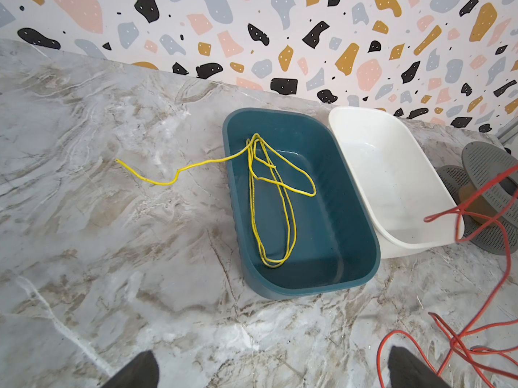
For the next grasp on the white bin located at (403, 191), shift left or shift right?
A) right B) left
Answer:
A) right
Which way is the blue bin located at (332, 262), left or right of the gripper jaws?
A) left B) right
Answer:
B) right
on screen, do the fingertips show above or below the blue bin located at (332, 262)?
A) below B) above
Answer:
A) below
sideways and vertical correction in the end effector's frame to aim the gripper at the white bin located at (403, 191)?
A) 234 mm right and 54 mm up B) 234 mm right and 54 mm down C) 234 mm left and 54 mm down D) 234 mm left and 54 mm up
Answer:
B) 234 mm right and 54 mm down
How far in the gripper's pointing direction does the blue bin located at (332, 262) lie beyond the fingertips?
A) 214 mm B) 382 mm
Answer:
A) 214 mm
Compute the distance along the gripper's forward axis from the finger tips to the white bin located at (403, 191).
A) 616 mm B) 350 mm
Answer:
B) 350 mm
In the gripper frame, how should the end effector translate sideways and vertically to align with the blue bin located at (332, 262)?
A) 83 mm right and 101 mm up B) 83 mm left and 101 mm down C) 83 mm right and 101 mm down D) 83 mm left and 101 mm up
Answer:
C) 83 mm right and 101 mm down
